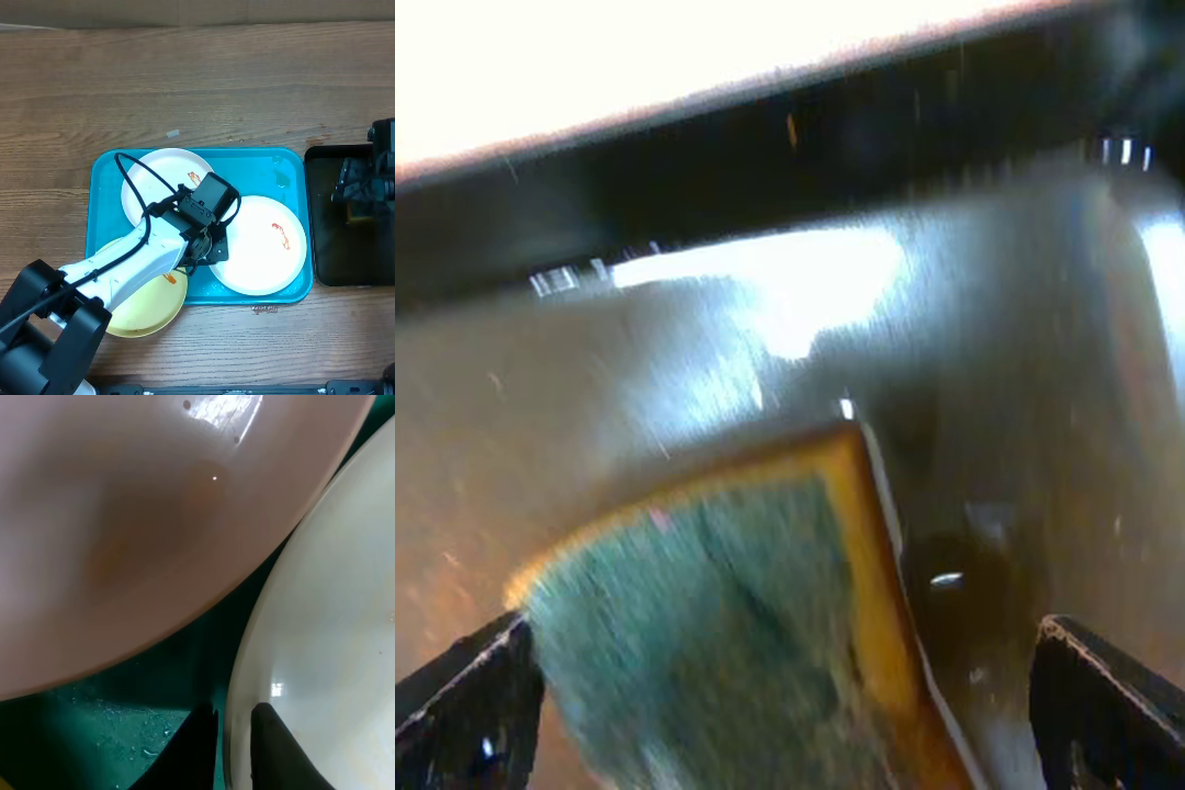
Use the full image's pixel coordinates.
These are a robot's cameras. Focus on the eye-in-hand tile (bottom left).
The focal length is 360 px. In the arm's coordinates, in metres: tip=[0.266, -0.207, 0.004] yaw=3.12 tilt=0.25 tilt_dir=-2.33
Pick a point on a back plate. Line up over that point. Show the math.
Back plate: at (79, 527)
Going straight down, the gripper lands at: (229, 716)
Offset right in the picture: about -0.035 m
Offset up in the picture: about 0.050 m
Picture right, in the arm's axes = (cos(yaw), sin(yaw)) = (cos(3.12), sin(3.12)) = (-1.000, 0.022)
Picture up, in the arm's axes = (-sin(yaw), cos(yaw)) = (-0.022, -1.000)
Move = offset right * picture right + offset up * picture up = -0.035 * (-1.000, 0.022) + 0.050 * (-0.022, -1.000) = (0.034, -0.051) m
New position = tip + move = (0.266, -0.207) + (0.034, -0.051) = (0.300, -0.258) m
Length of the move = sqrt(0.034^2 + (-0.051)^2) = 0.061 m
Lined up before moving (within 0.02 m)? 0.061 >= 0.02, so no
